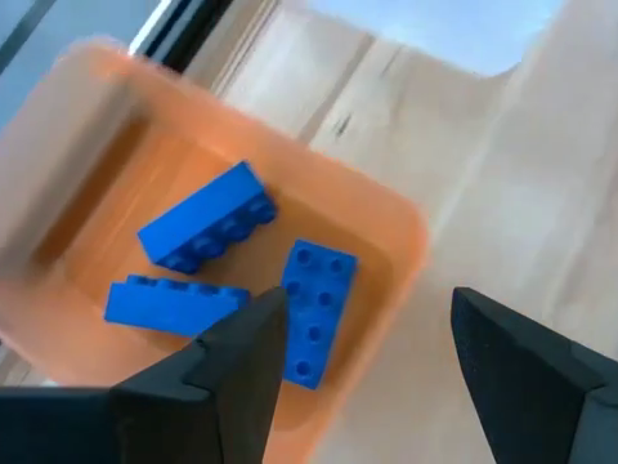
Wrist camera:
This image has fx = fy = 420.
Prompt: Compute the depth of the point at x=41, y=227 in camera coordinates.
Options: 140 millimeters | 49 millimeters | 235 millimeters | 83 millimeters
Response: 235 millimeters

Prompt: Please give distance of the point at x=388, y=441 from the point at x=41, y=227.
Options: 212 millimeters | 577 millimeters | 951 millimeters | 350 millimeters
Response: 212 millimeters

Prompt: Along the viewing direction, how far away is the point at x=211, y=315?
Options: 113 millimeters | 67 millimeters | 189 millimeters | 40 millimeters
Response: 189 millimeters

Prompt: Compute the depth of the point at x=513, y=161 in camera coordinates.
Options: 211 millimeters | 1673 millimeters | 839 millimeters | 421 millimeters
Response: 211 millimeters

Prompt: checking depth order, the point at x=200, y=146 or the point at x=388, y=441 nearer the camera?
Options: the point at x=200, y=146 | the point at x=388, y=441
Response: the point at x=388, y=441

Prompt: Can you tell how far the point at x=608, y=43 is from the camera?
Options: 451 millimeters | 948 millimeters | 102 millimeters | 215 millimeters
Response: 215 millimeters

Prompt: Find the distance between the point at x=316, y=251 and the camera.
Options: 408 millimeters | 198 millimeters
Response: 198 millimeters

